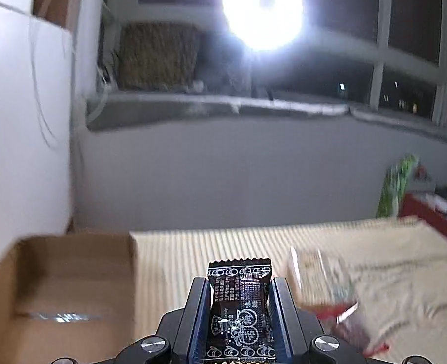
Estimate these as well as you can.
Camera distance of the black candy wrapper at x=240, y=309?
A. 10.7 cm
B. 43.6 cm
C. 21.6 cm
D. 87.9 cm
A
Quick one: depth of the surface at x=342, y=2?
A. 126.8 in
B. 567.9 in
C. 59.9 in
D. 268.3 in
C
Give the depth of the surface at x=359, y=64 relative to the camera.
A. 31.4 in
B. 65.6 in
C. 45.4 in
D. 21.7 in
B
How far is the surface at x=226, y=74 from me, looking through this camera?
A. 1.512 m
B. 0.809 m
A
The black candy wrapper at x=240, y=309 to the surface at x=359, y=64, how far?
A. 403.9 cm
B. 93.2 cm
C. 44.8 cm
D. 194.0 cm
D
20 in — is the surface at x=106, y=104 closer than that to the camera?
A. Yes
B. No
B
